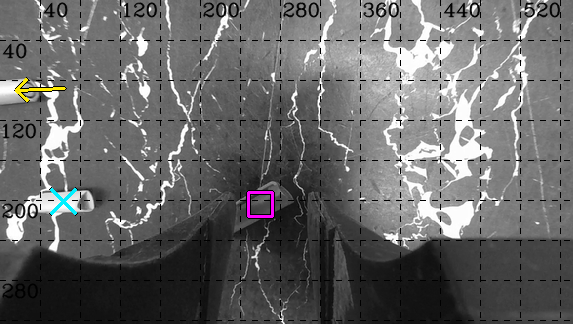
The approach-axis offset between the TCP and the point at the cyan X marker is 1 cm.
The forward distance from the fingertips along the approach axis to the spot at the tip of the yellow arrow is 5 cm.
